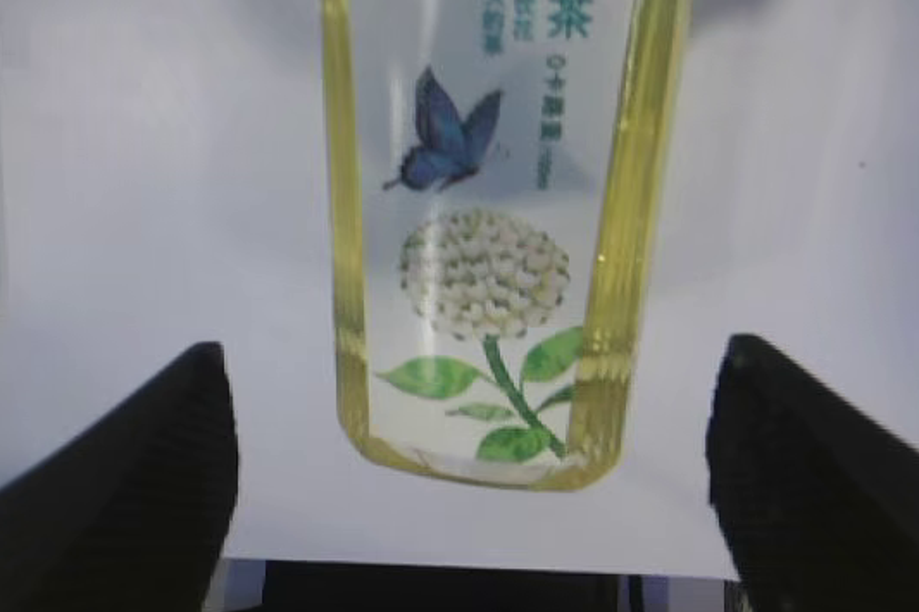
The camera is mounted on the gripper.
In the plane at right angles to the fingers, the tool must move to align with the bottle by 0.4cm right and 2.7cm up.
